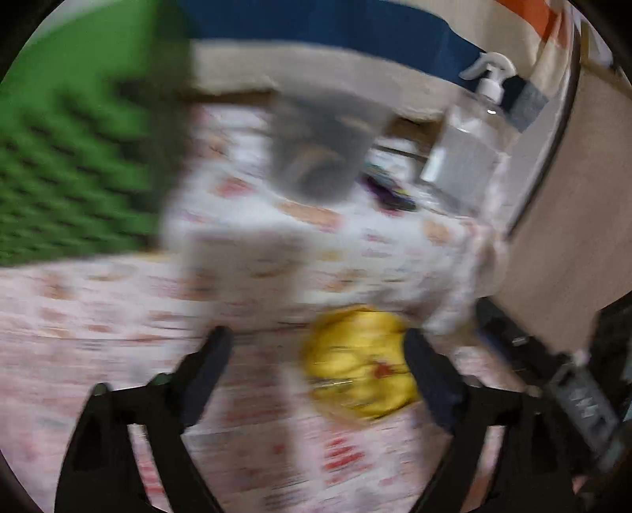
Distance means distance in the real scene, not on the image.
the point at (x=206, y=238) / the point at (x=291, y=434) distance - 17.5 centimeters
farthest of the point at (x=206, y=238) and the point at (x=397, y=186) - the point at (x=397, y=186)
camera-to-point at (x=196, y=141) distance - 18.9 centimeters
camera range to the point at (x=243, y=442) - 15.8 centimeters
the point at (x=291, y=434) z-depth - 17.4 centimeters
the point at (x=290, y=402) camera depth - 19.9 centimeters
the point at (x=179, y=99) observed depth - 14.8 centimeters
